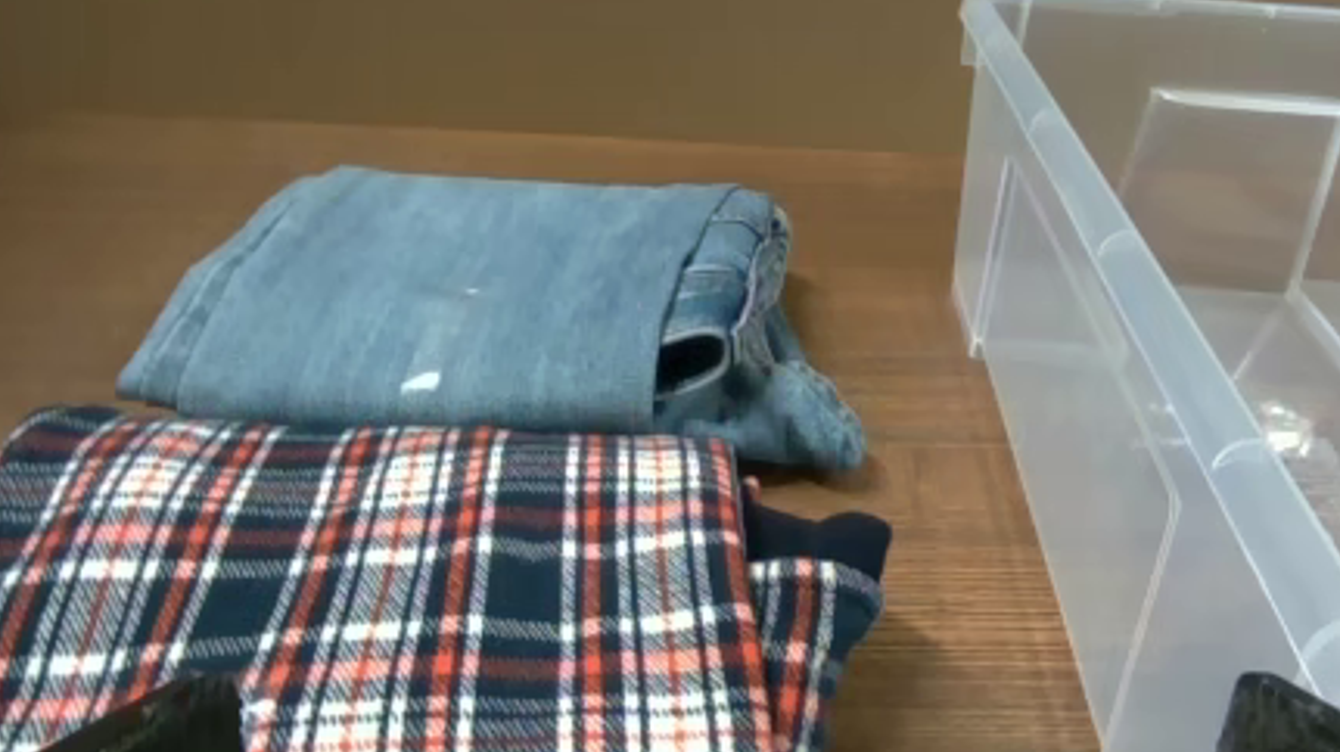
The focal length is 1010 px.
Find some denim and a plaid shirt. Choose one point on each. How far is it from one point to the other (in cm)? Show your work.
Denim: at (408, 299), depth ~ 37.0 cm
Plaid shirt: at (477, 607), depth ~ 25.2 cm
Gap across the image ~ 10.1 cm
Depth gap = 37.0 - 25.2 = 11.8 cm
Total distance = sqrt(gap across the image**2 + depth gap**2) = sqrt(10.1**2 + 11.8**2) = 15.5 cm
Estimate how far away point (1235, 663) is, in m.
0.19
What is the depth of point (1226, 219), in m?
0.48
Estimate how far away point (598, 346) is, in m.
0.34
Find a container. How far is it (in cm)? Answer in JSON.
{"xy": [1266, 175], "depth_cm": 46.5}
